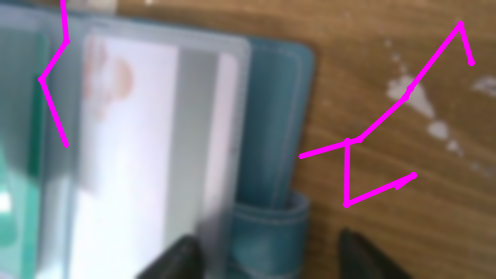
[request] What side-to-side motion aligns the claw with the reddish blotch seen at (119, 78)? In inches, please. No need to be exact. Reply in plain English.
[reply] Close to 2 inches left.
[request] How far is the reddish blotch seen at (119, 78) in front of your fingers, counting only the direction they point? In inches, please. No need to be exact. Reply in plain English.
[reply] 1 inch ahead.
